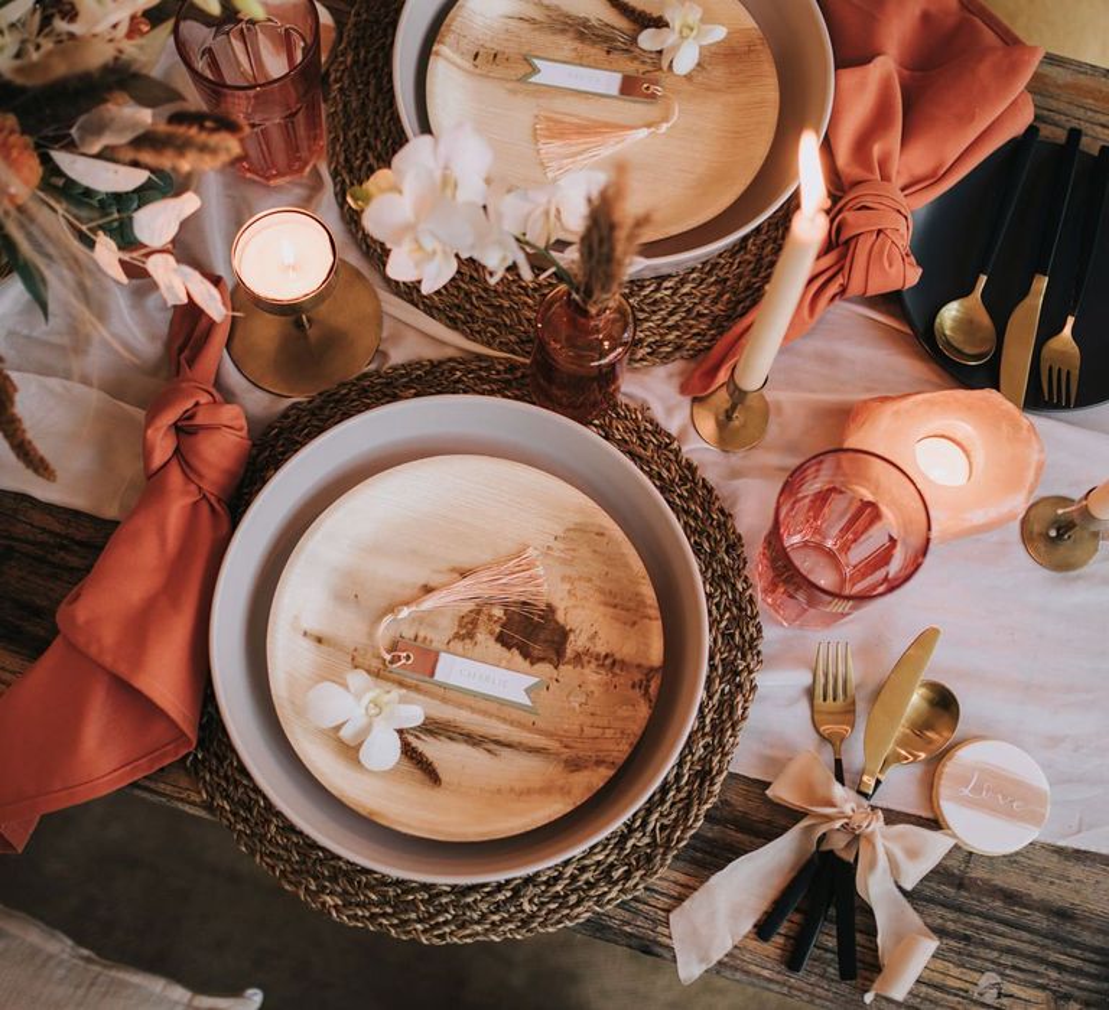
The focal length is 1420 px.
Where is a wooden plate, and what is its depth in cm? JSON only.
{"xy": [458, 725], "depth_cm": 84.7}
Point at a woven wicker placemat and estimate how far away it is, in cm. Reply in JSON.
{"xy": [611, 852], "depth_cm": 84.1}
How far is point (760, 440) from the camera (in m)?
0.942
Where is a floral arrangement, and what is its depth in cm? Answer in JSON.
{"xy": [493, 221], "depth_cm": 74.4}
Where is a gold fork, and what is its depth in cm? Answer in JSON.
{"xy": [832, 864], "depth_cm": 86.8}
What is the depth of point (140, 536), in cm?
83.9
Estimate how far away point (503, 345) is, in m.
0.922
